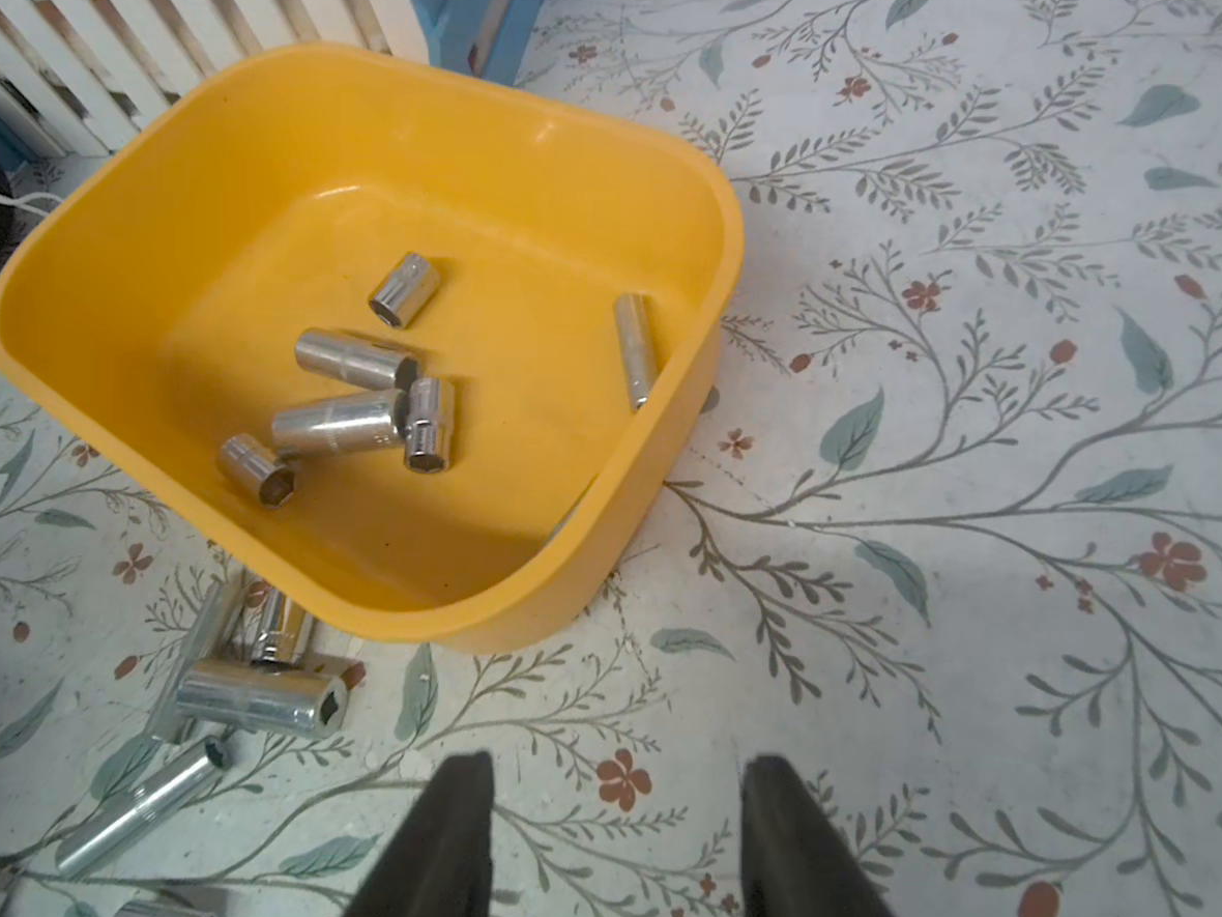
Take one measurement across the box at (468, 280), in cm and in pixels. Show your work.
Real size ≈ 17.1 cm
Opposite edges: (190, 523), (644, 127)
Size in the image = √((644 - 190)² + (523 - 127)²) = 602 px
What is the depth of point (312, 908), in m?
0.19
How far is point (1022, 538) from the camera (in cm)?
20.7
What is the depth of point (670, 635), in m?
0.21
